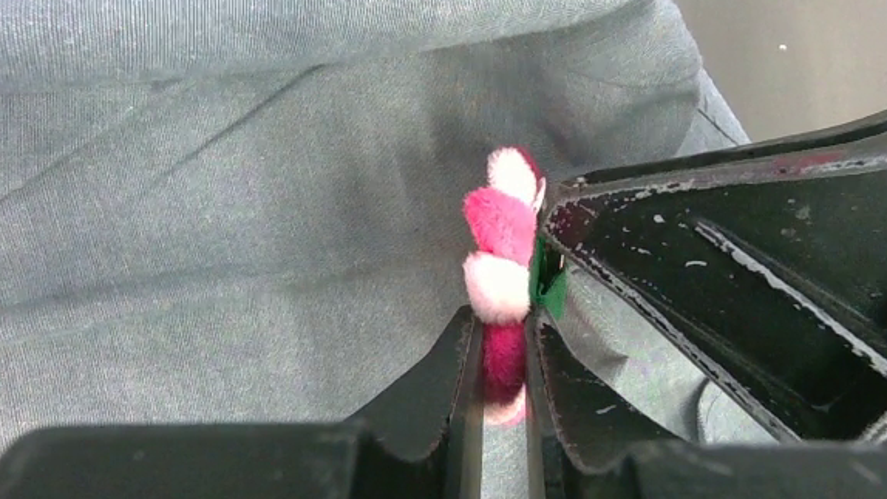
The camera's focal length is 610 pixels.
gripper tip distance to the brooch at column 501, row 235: 3.1 cm
